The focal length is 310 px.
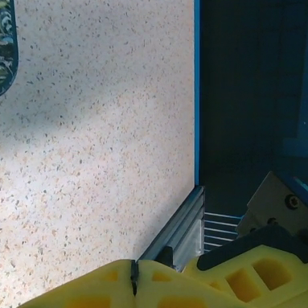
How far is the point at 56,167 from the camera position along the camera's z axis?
22.8cm

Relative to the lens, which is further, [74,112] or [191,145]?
[191,145]

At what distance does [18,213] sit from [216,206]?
522 mm

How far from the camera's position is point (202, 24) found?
581 mm

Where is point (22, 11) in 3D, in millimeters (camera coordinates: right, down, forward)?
(-81, -88, 189)

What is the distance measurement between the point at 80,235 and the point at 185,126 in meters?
0.306

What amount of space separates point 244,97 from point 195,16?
0.552 ft

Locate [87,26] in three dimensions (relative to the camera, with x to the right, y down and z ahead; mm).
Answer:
(-54, -103, 252)

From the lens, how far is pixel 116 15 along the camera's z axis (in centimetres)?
29.4

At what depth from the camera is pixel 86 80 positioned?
0.257 m

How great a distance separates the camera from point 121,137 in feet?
1.046

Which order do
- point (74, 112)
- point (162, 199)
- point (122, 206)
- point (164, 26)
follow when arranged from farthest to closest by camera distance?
point (162, 199) > point (164, 26) > point (122, 206) > point (74, 112)

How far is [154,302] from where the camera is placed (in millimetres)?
65

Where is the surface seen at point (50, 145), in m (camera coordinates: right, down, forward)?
(-0.074, -0.006, 0.221)

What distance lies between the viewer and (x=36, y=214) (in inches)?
8.35

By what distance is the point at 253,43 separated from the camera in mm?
558

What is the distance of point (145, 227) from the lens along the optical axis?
39.4 centimetres

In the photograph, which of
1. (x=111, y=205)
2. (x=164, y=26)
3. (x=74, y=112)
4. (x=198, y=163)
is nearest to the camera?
(x=74, y=112)

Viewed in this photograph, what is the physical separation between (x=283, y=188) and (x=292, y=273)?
0.138 ft

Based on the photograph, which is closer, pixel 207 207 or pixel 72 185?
pixel 72 185

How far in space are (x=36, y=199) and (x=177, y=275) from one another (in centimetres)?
15.9

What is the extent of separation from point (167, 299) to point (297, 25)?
567 millimetres
